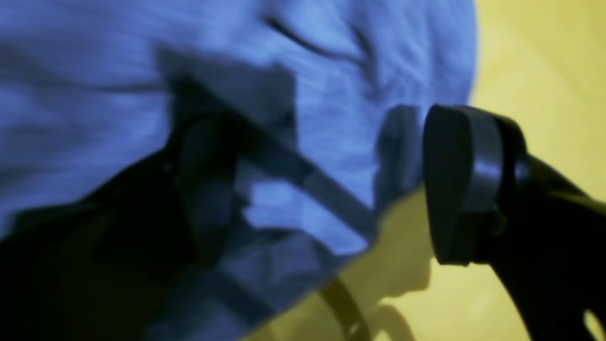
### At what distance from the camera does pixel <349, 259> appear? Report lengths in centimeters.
14.8 centimeters

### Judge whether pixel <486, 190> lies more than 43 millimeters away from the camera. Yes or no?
yes

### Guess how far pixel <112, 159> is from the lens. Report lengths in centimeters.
12.1 centimeters

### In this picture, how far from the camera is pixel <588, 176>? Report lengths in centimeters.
17.6 centimeters

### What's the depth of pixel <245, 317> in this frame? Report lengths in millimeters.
135 millimeters

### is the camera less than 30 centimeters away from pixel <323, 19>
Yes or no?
yes

